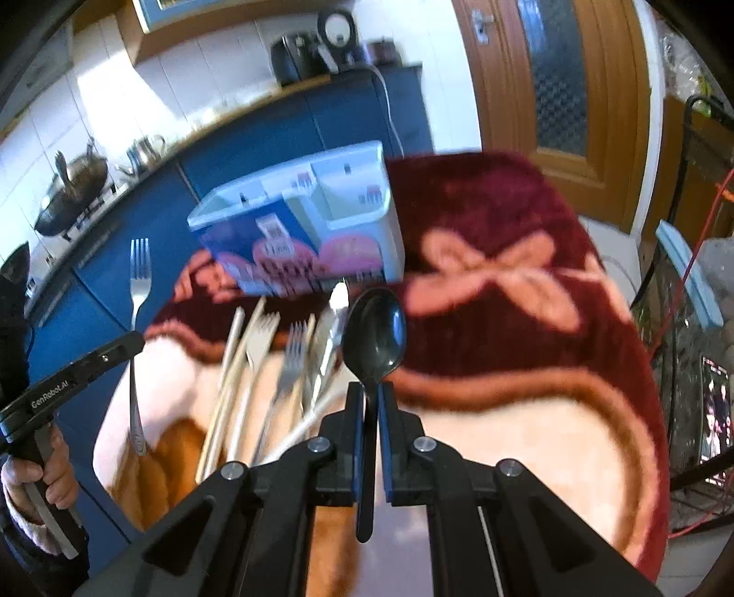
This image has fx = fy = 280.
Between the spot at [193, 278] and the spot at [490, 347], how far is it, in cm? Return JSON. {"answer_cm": 42.6}
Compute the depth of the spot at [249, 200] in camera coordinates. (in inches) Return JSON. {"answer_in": 10.3}
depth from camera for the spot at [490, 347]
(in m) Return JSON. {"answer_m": 0.180}
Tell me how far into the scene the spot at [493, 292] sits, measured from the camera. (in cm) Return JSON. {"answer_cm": 20.6}
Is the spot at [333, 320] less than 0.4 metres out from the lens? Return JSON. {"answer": true}
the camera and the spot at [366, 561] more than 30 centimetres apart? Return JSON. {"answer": false}
